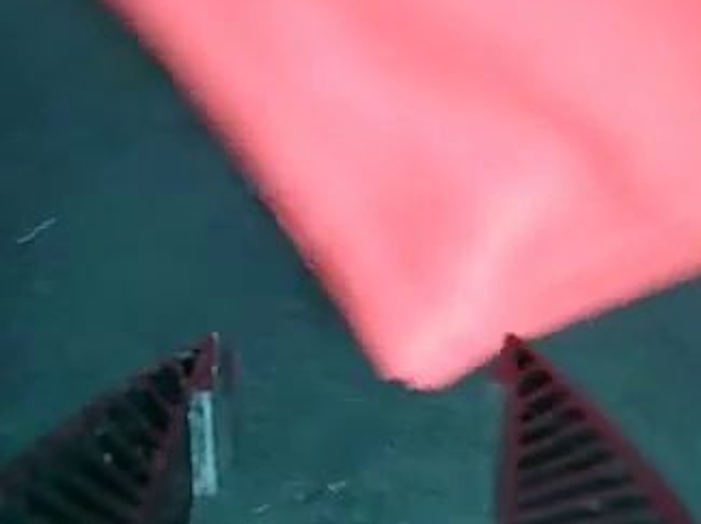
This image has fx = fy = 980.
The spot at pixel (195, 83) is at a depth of 15.9 cm.
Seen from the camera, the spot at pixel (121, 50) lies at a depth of 15.7 cm.
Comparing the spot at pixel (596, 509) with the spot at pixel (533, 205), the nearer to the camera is the spot at pixel (596, 509).
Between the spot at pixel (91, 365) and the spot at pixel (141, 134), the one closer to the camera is the spot at pixel (141, 134).
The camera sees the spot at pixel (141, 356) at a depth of 19.0 cm.
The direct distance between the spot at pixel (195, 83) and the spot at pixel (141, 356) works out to 5.9 cm.
